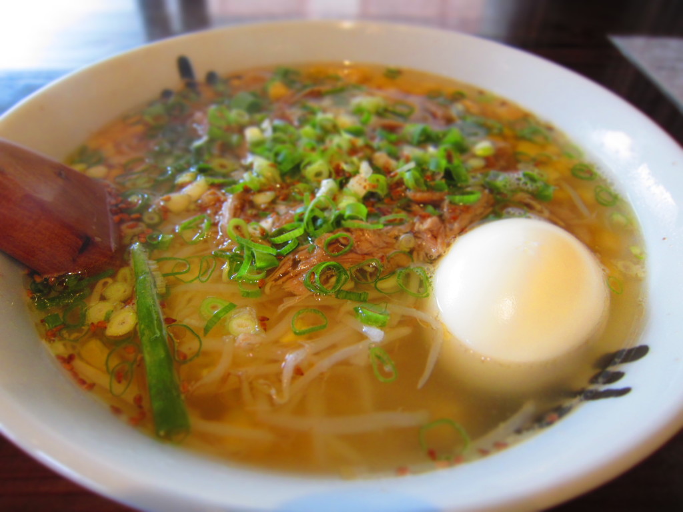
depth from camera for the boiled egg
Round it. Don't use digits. fourteen centimetres
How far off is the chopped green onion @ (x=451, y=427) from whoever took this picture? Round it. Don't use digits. thirteen centimetres
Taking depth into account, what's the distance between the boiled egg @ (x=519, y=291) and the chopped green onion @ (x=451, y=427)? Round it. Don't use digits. four centimetres
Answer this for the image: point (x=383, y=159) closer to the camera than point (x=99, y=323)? no
